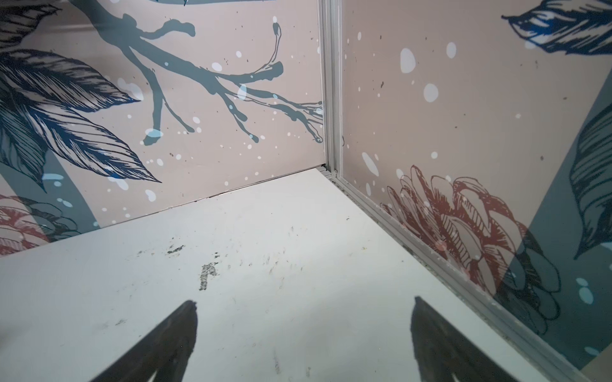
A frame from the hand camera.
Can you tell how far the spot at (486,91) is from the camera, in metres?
0.239
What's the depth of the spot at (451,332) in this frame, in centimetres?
7.2
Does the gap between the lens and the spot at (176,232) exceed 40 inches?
No
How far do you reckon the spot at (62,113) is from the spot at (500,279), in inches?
29.2
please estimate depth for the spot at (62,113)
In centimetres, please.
38.7
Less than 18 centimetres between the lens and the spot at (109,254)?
No
